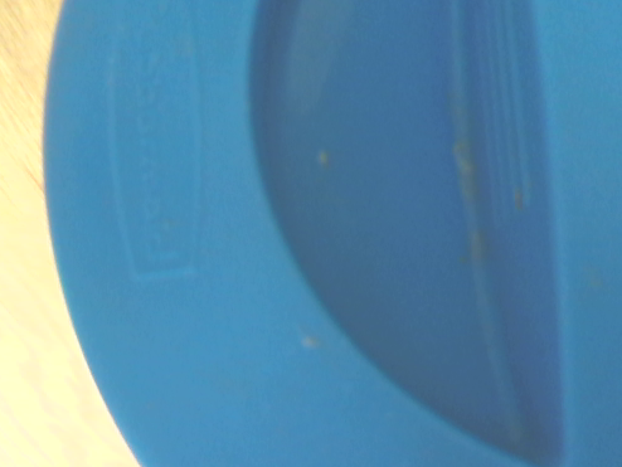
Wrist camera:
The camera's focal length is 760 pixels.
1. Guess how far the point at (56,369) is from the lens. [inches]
Looks like 17.1 in.
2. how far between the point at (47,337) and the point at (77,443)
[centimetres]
Around 10.3 cm, point to point.
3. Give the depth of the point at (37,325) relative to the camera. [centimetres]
That's 40.7 cm.
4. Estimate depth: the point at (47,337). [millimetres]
About 415 mm.
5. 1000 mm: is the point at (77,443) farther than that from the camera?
No
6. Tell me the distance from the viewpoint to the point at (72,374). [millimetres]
The point at (72,374) sits about 440 mm away.
